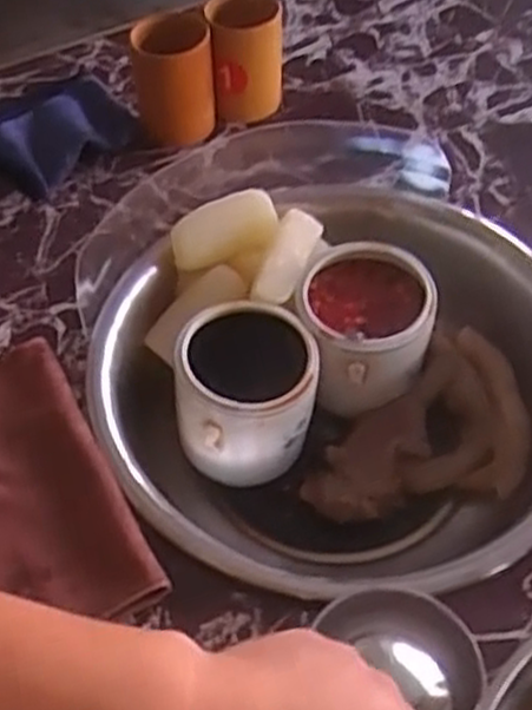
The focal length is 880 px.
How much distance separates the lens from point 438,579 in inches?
26.11

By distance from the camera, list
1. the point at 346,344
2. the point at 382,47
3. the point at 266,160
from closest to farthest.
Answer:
the point at 346,344
the point at 266,160
the point at 382,47

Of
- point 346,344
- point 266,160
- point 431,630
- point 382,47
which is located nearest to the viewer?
point 431,630

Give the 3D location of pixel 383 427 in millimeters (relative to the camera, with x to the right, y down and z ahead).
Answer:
(111, 68, 854)

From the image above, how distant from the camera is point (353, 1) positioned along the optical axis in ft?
3.696

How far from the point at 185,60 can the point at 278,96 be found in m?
0.125

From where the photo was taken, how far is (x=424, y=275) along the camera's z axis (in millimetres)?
820

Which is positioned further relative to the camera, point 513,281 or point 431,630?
point 513,281

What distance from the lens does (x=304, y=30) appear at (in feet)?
3.573

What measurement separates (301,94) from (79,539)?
579mm

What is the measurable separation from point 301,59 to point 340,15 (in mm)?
104

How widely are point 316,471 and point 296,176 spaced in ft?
0.980

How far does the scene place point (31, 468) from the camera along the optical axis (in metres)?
0.714

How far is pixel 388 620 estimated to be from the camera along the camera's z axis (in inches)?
24.27

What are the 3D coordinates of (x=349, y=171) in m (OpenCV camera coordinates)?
(0.085, -0.187, 0.903)

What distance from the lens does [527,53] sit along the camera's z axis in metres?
1.052

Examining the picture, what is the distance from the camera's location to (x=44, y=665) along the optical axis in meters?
0.334

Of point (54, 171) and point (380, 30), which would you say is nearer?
point (54, 171)

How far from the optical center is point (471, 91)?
1015mm

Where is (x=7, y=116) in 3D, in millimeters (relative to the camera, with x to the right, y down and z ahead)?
(-300, -278, 996)

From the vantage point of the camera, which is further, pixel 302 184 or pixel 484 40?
pixel 484 40

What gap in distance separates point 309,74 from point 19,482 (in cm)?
59.7

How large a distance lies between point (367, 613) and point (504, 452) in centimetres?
27.5
